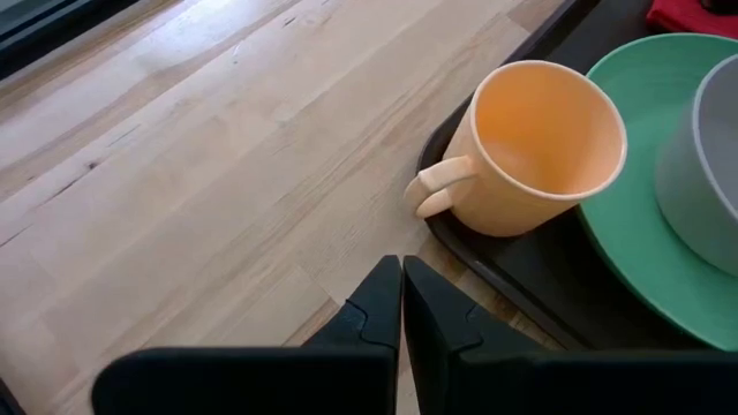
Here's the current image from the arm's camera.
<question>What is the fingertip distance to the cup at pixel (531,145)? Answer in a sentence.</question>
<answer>The distance separating the cup at pixel (531,145) from the fingertips is 8 inches.</answer>
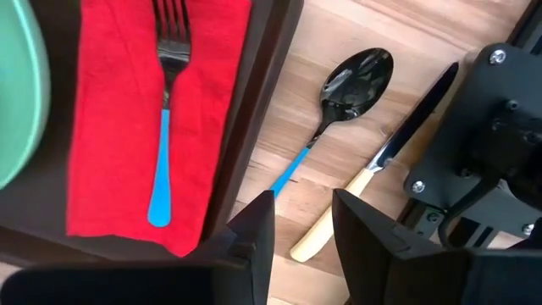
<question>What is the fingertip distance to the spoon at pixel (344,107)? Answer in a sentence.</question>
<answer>The distance separating the spoon at pixel (344,107) from the fingertips is 5 inches.</answer>
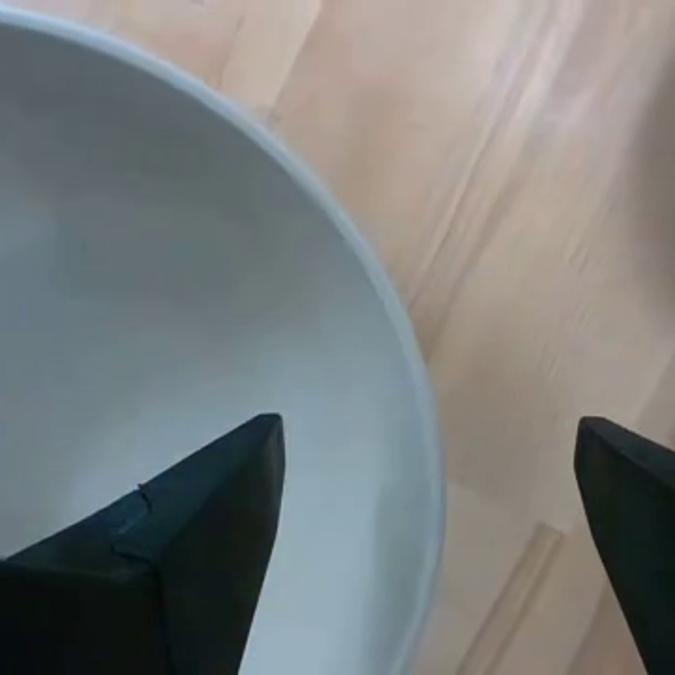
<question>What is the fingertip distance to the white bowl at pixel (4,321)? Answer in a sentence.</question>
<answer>The distance separating the white bowl at pixel (4,321) from the fingertips is 5 inches.</answer>
